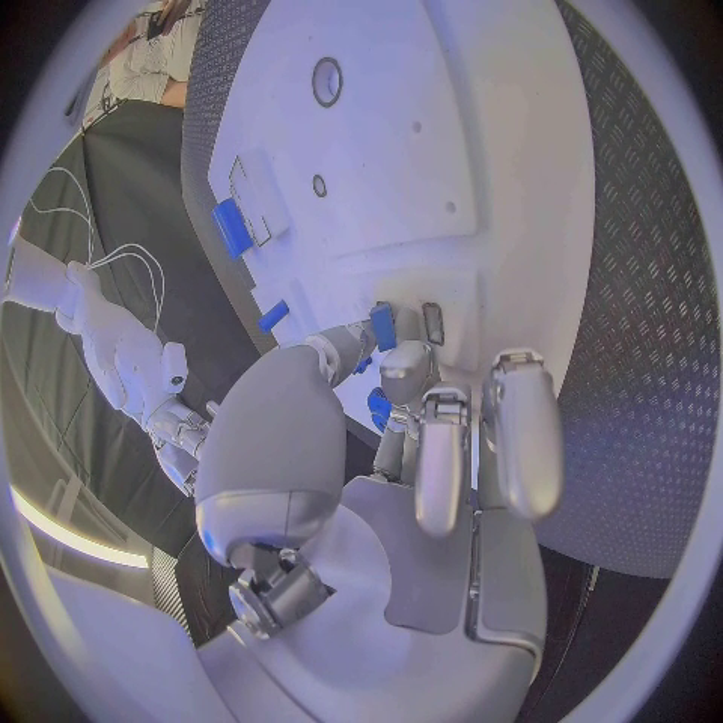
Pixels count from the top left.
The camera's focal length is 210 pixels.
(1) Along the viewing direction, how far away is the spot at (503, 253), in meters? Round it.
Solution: 0.07 m
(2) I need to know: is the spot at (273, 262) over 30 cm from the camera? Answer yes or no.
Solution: no
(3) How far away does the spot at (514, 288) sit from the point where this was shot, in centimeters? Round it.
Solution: 8 cm
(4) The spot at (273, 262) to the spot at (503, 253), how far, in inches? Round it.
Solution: 9 in
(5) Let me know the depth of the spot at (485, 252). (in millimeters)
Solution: 77 mm
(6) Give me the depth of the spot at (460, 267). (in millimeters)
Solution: 89 mm
